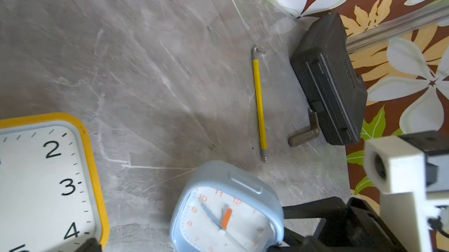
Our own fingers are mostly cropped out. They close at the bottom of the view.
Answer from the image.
how far ahead along the gripper direction is the key located at (259,103)
In millimeters, please. Spell it out. Two hundred seventy-five millimetres.
left or right of the jaws: the key located at (259,103) Right.
